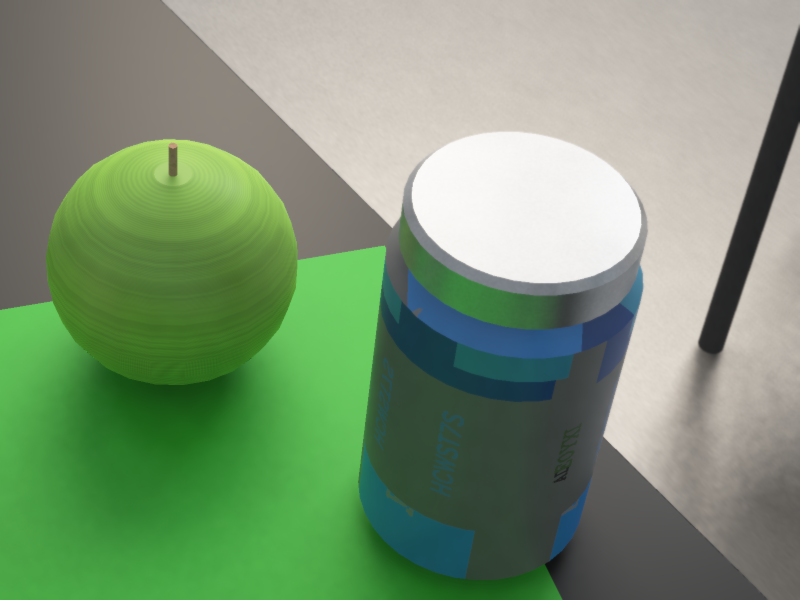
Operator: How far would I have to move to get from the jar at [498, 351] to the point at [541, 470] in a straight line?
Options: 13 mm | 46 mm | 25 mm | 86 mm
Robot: 46 mm
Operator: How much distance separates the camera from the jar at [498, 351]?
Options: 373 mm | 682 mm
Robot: 373 mm
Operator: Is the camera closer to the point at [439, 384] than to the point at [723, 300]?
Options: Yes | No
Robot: Yes
